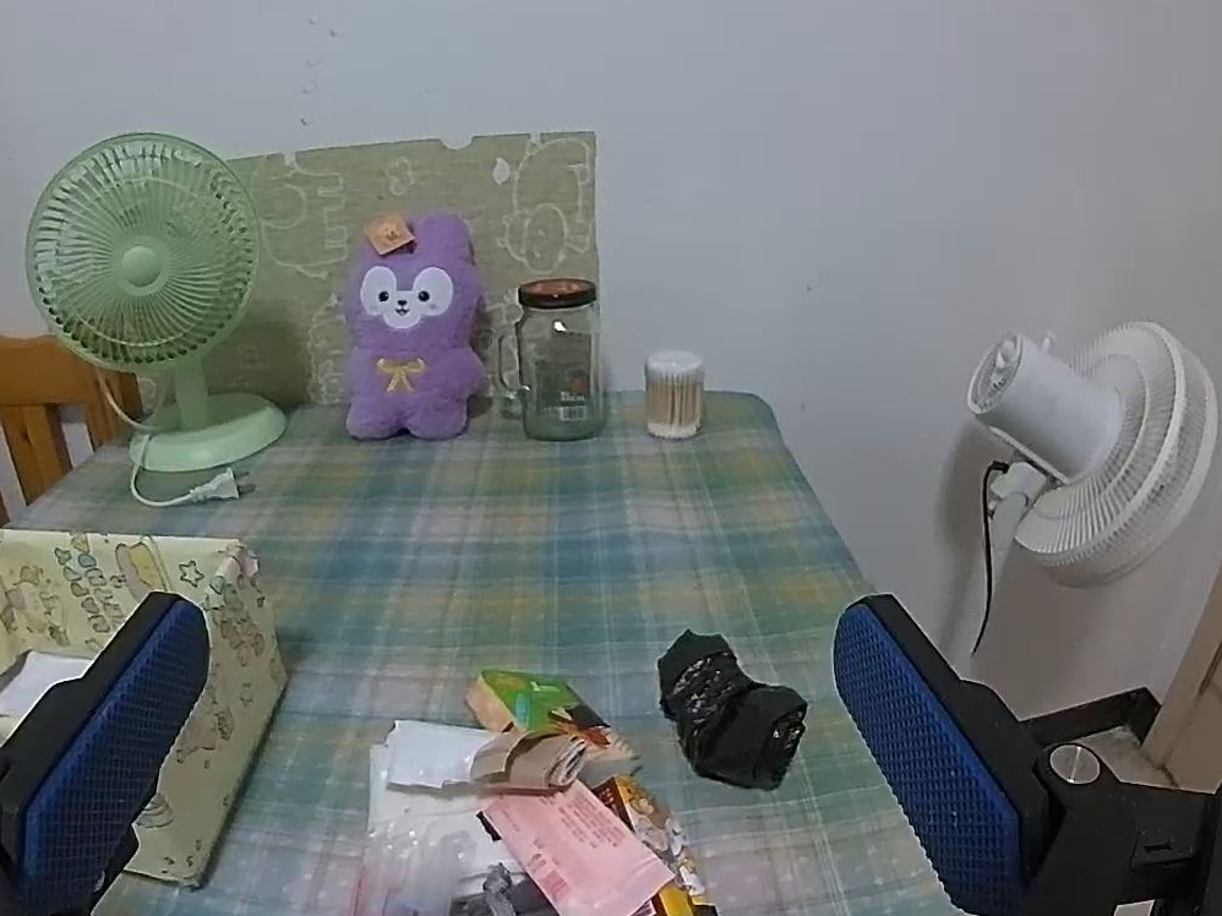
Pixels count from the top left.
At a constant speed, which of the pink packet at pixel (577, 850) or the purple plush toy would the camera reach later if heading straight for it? the purple plush toy
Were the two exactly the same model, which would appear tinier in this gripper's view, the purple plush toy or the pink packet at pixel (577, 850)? the purple plush toy
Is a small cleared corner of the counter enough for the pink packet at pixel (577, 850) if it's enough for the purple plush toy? yes
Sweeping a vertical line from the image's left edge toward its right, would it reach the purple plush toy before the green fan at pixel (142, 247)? no
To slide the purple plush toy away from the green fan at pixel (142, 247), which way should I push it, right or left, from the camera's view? right
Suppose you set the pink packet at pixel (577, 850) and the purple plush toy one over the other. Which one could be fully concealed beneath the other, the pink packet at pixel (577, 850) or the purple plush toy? the pink packet
